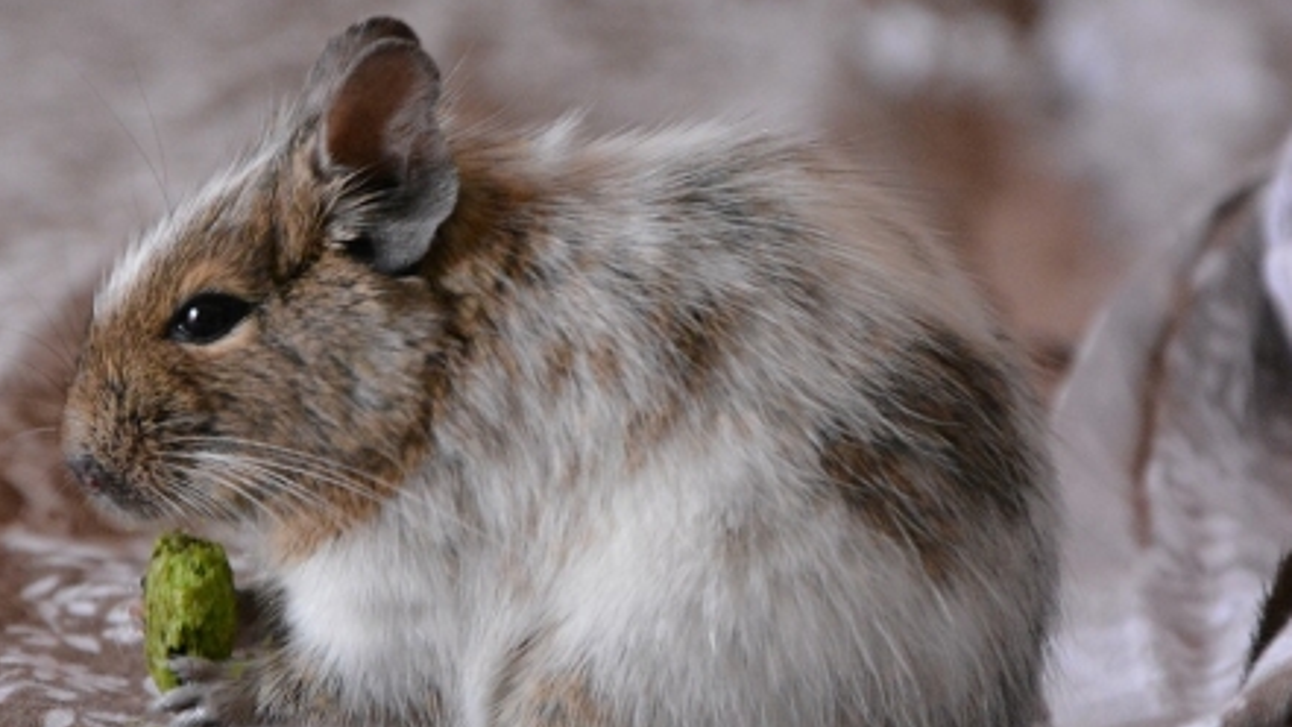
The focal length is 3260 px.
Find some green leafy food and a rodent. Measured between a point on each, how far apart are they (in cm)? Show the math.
Green leafy food: at (188, 605), depth: about 41.8 cm
Rodent: at (590, 476), depth: about 38.0 cm
Gap in the image plane: about 5.3 cm
Depth gap = 41.8 - 38.0 = 3.8 cm
Straight-line distance = sqrt(gap in the image plane^2 + depth gap^2) = sqrt(5.3^2 + 3.8^2) = 6.5 cm
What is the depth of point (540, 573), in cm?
38.3
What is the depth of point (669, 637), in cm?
36.6
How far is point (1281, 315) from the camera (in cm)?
49.9
